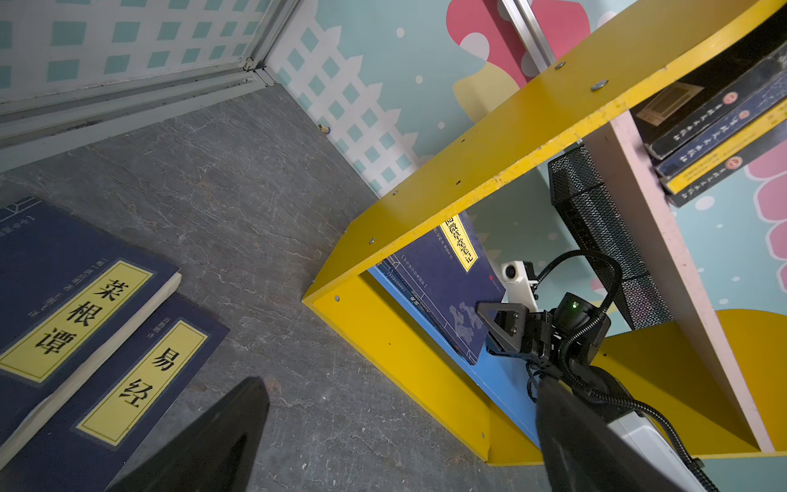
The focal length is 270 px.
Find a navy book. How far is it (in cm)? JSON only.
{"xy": [446, 279], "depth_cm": 37.4}
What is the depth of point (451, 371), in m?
0.584
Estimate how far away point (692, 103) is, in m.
0.184
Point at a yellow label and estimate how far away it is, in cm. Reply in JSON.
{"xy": [110, 421], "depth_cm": 21.9}
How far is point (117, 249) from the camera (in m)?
0.253
